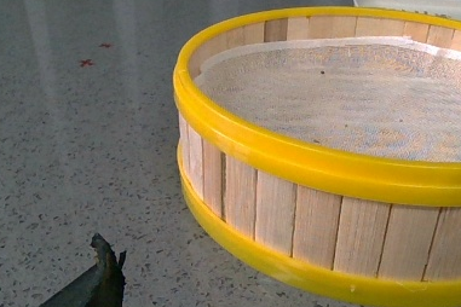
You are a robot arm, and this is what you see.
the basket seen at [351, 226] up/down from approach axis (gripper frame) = 3.8 centimeters down
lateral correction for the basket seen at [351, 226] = 1.9 centimeters right
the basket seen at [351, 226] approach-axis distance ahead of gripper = 6.8 centimeters
